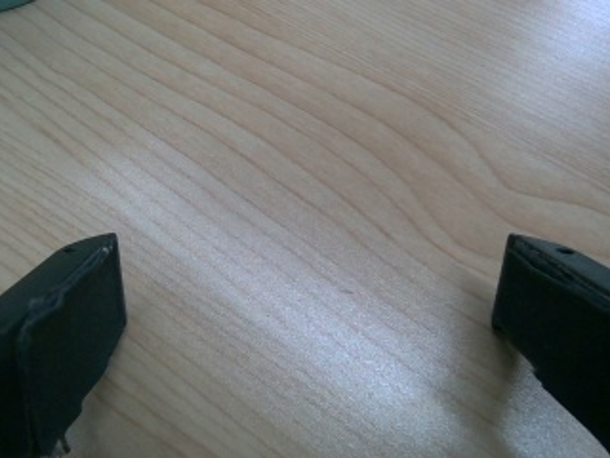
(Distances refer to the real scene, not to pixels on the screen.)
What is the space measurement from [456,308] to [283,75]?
8.9 cm

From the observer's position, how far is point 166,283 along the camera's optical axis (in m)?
0.102

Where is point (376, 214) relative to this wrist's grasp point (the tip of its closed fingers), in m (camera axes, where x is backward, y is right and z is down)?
(-0.002, 0.020, -0.010)

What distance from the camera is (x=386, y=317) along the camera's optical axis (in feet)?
0.334

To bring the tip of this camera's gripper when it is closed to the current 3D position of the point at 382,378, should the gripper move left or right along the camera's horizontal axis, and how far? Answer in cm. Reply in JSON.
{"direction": "right", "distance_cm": 1.8}

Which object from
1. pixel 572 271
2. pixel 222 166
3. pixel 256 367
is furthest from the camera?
pixel 222 166

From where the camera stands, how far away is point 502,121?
13.3 centimetres

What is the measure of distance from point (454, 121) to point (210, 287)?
9.0cm

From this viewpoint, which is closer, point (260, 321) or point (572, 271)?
point (572, 271)

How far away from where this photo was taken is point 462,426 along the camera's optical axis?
0.092 meters

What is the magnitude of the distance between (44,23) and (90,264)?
0.123 meters

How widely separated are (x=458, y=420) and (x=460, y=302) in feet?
0.089

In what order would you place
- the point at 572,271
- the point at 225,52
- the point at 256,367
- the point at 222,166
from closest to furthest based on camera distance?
the point at 572,271 → the point at 256,367 → the point at 222,166 → the point at 225,52

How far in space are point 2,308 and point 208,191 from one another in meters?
0.064

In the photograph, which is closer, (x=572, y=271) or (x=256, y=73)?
(x=572, y=271)

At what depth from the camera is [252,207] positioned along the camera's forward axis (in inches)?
4.46

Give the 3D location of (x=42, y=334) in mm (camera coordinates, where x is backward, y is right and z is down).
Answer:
(-58, -39, 16)

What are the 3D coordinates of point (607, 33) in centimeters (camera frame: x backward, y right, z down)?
(-15.6, 10.7, -7.0)

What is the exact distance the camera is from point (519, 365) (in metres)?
0.099

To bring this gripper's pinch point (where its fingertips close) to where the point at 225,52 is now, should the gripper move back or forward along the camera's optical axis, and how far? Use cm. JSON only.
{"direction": "forward", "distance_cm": 2.8}

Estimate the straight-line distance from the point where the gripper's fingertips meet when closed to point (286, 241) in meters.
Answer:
0.007

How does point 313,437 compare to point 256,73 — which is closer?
point 313,437

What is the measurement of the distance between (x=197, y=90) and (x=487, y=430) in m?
0.122

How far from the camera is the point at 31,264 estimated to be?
10.1 centimetres

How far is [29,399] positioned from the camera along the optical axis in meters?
0.054

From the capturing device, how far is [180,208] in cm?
11.1

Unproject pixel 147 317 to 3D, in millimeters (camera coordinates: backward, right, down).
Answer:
(-97, -38, 21)
